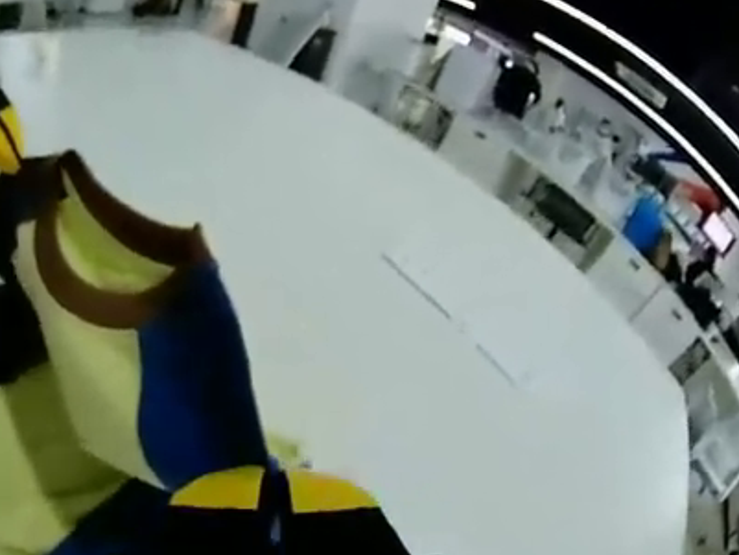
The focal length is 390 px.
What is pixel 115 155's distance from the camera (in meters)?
0.452

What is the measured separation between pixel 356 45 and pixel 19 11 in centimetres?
461.9

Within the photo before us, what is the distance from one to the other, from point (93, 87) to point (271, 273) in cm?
65.7

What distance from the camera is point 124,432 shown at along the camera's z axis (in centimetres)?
13.4

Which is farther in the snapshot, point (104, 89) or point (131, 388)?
point (104, 89)

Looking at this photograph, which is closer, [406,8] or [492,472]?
[492,472]

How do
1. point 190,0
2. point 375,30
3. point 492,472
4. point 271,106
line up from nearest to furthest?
point 492,472, point 271,106, point 375,30, point 190,0

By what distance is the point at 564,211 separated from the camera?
2886 mm

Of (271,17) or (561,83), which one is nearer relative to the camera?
(271,17)

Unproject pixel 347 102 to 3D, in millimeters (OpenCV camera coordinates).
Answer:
(-48, -562, 1177)

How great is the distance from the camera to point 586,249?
2.537 m

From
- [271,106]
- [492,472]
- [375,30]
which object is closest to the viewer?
[492,472]

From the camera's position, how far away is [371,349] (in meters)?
0.390

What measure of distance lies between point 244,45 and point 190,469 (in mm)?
3776

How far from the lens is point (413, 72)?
240.5 centimetres

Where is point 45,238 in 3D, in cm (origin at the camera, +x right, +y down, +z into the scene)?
(-17.7, -2.5, 16.3)

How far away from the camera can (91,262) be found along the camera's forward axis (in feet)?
0.518

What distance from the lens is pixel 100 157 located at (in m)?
0.435

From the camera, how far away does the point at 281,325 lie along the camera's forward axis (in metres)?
0.359

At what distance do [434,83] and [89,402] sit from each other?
2675 millimetres

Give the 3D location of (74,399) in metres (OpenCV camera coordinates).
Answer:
(-0.133, 0.057, 0.137)

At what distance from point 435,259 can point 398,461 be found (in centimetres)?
34.6

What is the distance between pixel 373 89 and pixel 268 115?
8.009 feet
